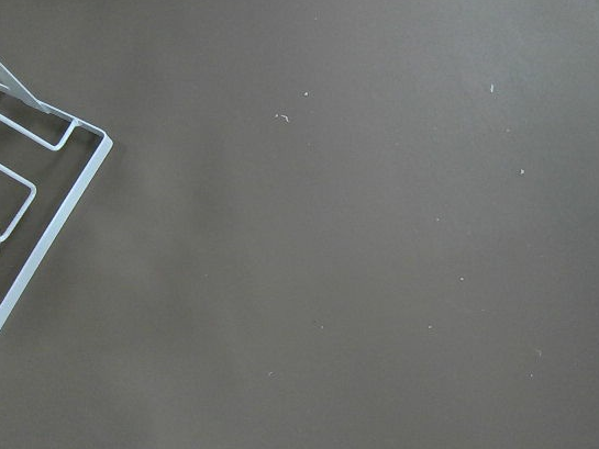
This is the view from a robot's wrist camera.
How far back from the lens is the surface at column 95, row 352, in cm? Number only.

33.9

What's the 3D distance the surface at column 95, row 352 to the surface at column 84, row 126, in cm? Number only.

16.1

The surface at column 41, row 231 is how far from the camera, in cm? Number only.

35.8

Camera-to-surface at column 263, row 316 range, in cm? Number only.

34.7

